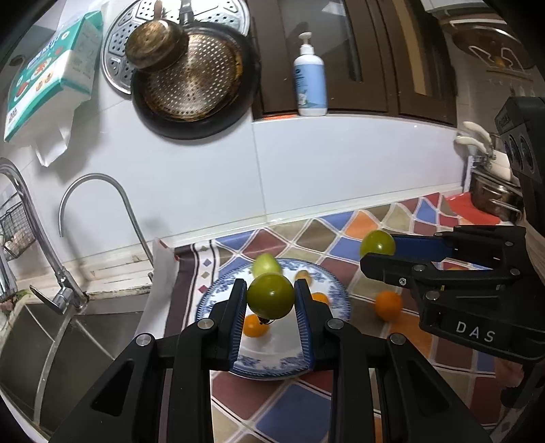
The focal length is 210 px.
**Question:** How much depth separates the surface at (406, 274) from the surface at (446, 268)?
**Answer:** 180 mm more distance.

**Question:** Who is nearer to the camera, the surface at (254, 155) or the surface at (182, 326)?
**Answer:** The surface at (182, 326) is the nearer one.

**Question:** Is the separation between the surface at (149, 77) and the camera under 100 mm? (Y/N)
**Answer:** N

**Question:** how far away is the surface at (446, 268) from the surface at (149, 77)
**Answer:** Straight line: 606 mm.

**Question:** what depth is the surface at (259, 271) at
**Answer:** It's about 312 mm away.

